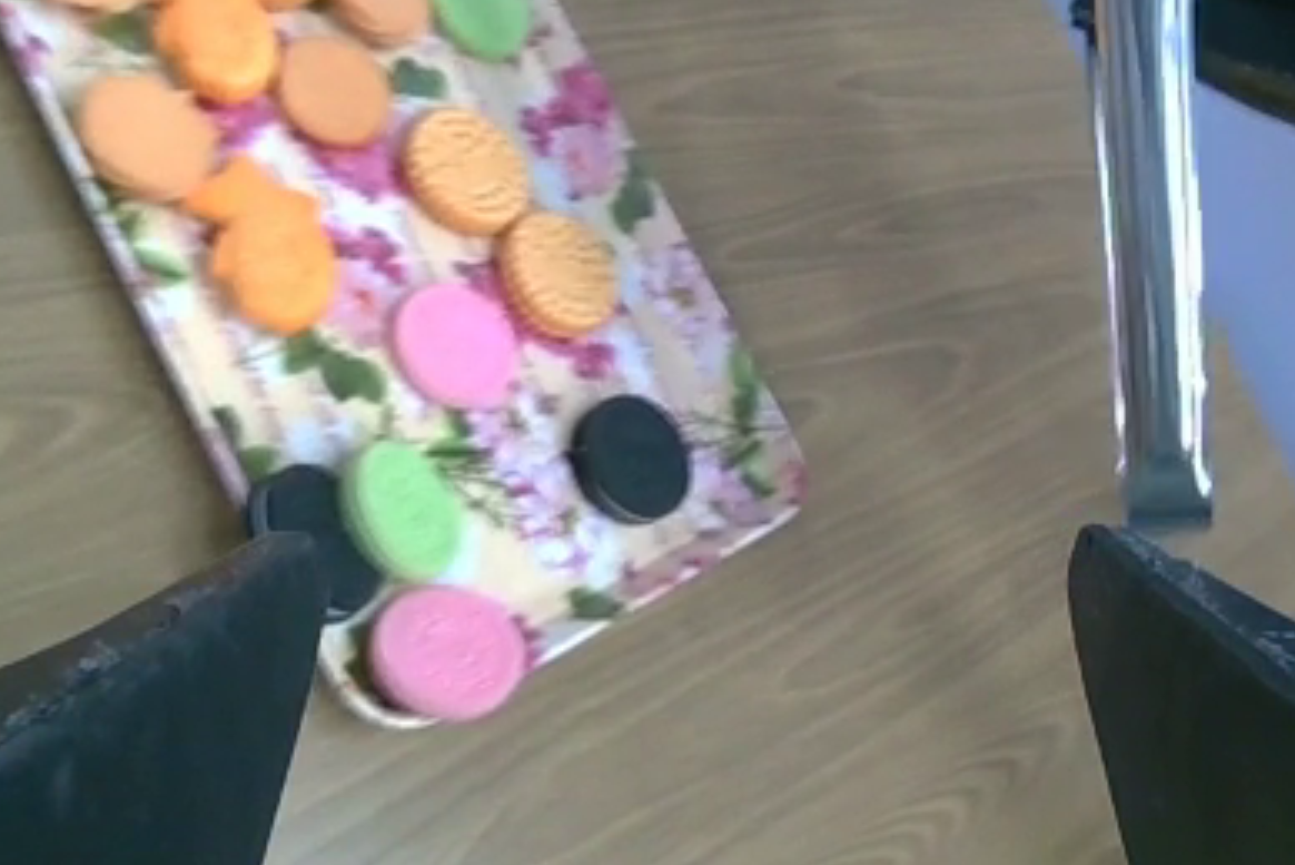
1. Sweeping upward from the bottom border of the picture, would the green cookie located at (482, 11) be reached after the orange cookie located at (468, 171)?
Yes
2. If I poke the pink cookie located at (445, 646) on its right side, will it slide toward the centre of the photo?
No
